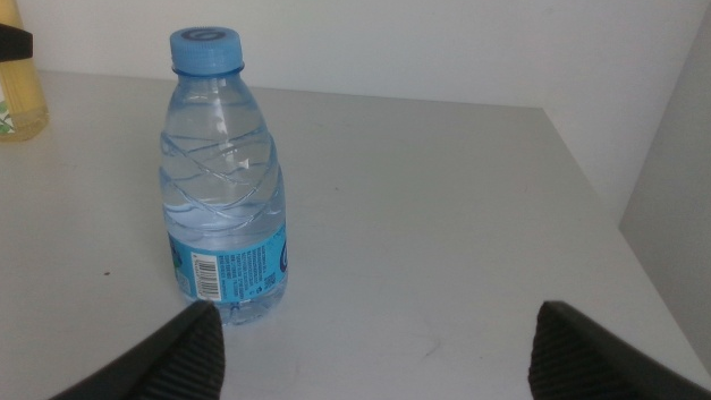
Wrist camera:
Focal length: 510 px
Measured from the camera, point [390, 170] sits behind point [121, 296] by sixteen centimetres.
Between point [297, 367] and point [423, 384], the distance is seven centimetres.
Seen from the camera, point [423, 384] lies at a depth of twenty-seven centimetres.
